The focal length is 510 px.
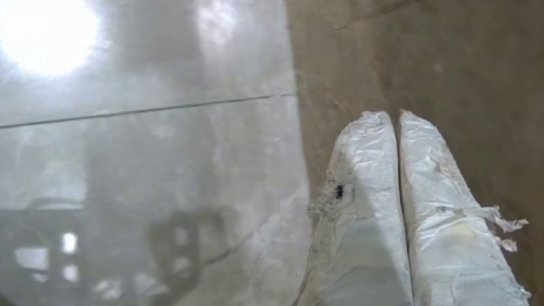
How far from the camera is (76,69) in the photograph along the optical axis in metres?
0.594

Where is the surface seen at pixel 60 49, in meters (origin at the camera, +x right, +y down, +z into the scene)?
(-0.223, -0.110, 0.589)

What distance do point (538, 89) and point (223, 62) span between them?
0.409m

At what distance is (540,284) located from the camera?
1.122 ft

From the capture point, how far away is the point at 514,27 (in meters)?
0.314

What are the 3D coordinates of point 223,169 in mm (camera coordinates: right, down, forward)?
(-57, 21, 650)

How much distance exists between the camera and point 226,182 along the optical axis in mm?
653

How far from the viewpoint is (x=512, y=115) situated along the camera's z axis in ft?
1.089

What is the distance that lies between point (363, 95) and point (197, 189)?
25.0 centimetres

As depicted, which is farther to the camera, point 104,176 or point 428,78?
point 104,176

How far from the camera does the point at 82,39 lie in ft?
1.951

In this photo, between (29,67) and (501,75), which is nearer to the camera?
(501,75)

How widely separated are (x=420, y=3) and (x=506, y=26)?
9.3 centimetres

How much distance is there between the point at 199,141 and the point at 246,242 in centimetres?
14.4

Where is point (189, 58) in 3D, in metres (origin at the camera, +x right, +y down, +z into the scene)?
(-0.095, -0.112, 0.628)

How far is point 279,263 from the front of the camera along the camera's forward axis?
0.686 metres

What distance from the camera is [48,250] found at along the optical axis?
603 millimetres

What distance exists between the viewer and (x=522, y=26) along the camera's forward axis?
1.012 ft

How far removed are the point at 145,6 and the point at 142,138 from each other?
15.1 centimetres

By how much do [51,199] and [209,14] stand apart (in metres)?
0.274

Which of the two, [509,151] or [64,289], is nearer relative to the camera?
[509,151]
